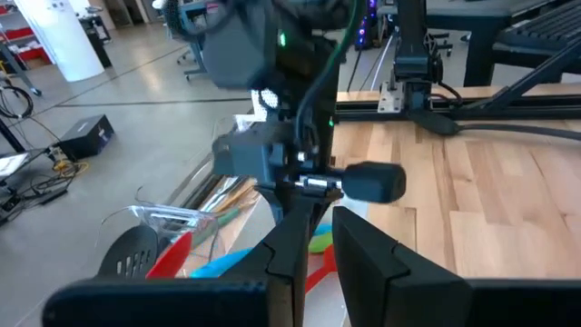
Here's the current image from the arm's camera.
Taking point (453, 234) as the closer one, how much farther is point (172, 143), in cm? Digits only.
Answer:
236.4
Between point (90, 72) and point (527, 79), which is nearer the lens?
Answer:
point (527, 79)
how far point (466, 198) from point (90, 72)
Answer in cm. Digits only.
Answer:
636.9
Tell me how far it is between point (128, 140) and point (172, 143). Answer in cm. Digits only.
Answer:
57.0
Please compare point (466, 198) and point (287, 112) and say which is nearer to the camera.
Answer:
point (287, 112)
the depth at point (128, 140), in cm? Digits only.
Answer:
294.4
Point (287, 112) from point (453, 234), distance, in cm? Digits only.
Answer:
28.5
